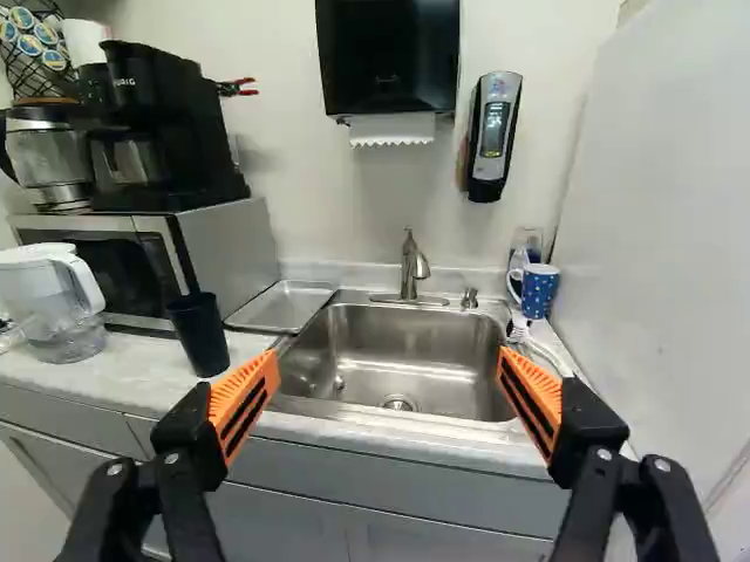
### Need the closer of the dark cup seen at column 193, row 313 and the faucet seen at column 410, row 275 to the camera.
the dark cup

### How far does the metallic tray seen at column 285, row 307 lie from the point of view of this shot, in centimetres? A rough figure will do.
roughly 89 cm

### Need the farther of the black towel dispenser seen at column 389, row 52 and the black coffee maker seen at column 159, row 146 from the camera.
the black coffee maker

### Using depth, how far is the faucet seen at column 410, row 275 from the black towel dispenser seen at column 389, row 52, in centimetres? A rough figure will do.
roughly 53 cm

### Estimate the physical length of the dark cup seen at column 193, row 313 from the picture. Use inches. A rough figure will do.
roughly 7 in

